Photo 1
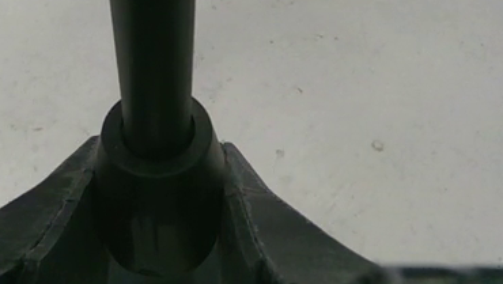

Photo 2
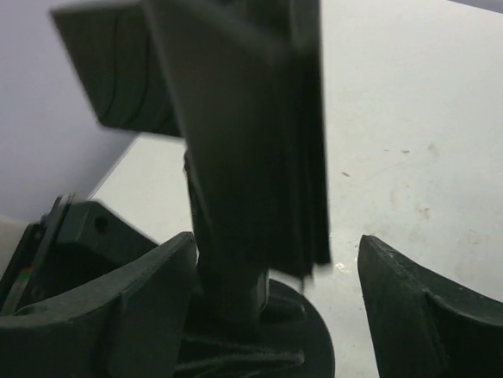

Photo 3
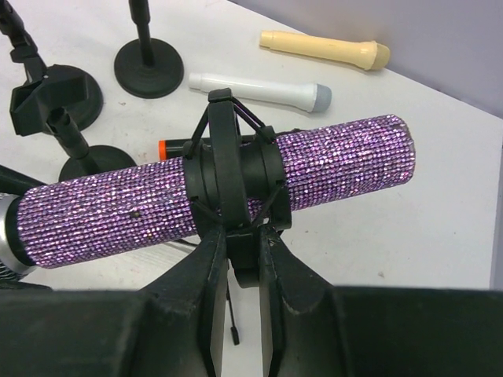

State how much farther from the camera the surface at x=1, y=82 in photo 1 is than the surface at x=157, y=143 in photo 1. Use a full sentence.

Measured from the camera, the surface at x=1, y=82 in photo 1 sits behind the surface at x=157, y=143 in photo 1 by 7.1 inches.

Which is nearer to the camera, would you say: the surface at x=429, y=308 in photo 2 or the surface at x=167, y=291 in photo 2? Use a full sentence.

Between the surface at x=429, y=308 in photo 2 and the surface at x=167, y=291 in photo 2, the lens is nearest to the surface at x=429, y=308 in photo 2.

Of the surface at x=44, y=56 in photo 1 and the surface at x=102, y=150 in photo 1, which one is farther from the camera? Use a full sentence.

Measured from the camera, the farther of the surface at x=102, y=150 in photo 1 and the surface at x=44, y=56 in photo 1 is the surface at x=44, y=56 in photo 1.

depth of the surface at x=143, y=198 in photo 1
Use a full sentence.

The surface at x=143, y=198 in photo 1 appears at a camera distance of 4.1 inches.

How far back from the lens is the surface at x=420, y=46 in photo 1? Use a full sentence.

The surface at x=420, y=46 in photo 1 lies at roughly 12.7 inches from the camera.

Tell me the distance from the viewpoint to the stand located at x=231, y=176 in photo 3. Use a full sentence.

Relative to the camera, the stand located at x=231, y=176 in photo 3 sits at a depth of 5.0 inches.

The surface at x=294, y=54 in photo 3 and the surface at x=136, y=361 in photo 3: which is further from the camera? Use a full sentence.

Of the surface at x=294, y=54 in photo 3 and the surface at x=136, y=361 in photo 3, the camera is farther from the surface at x=294, y=54 in photo 3.

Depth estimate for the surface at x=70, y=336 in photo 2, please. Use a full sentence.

The surface at x=70, y=336 in photo 2 lies at roughly 2.5 inches from the camera.

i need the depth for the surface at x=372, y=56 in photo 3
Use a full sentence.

Seen from the camera, the surface at x=372, y=56 in photo 3 lies at a depth of 23.5 inches.

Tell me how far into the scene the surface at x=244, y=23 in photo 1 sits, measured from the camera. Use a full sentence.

The range from the camera to the surface at x=244, y=23 in photo 1 is 12.5 inches.

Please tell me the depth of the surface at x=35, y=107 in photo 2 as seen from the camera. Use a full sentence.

Measured from the camera, the surface at x=35, y=107 in photo 2 is 25.0 inches away.

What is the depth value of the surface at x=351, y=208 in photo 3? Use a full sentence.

Seen from the camera, the surface at x=351, y=208 in photo 3 lies at a depth of 21.5 inches.

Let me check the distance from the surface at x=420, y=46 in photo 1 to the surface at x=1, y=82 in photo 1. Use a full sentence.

In the real scene, the surface at x=420, y=46 in photo 1 and the surface at x=1, y=82 in photo 1 are separated by 8.6 inches, point to point.

